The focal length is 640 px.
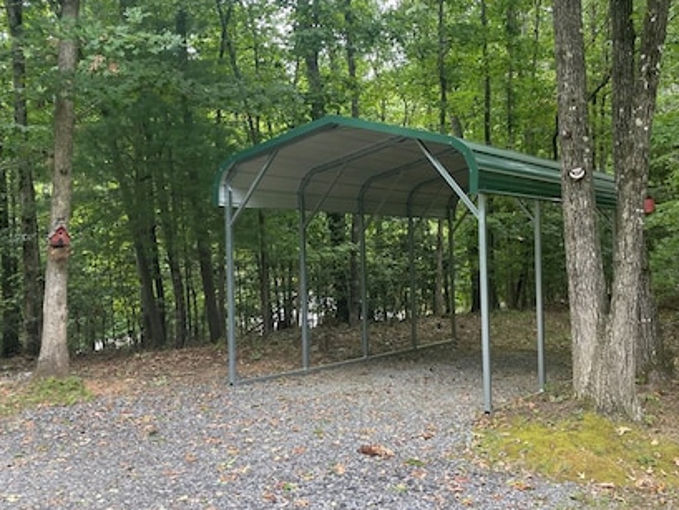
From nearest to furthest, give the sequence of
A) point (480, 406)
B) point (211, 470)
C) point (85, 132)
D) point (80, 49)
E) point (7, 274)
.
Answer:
point (211, 470), point (480, 406), point (80, 49), point (85, 132), point (7, 274)

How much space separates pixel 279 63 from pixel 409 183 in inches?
173

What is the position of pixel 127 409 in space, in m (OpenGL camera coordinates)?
(-2.12, -1.55, -6.74)

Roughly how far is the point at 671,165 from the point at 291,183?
7.16 metres

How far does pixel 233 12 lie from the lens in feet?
38.0

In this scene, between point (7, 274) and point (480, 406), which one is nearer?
point (480, 406)

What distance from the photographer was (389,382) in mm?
7524

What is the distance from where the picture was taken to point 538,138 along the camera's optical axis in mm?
13828

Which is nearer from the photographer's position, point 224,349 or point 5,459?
point 5,459

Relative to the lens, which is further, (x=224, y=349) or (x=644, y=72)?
(x=224, y=349)

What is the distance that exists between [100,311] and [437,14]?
9.61 m

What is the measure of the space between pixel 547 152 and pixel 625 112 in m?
8.77

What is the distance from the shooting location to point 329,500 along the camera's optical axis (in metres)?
3.93

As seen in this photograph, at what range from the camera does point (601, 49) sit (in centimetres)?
1259

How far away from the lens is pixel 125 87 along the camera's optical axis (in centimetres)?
852

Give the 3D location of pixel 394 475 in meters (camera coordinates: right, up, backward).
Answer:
(0.37, -1.47, -4.30)

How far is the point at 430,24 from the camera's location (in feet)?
41.0

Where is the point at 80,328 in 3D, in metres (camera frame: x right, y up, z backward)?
(-5.96, -1.69, -15.63)

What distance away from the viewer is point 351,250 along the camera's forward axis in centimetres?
1168

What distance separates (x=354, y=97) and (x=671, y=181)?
19.2 feet

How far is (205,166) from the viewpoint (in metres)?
10.5

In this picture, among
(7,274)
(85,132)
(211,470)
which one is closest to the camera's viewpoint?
(211,470)

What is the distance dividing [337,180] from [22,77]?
4.49 metres
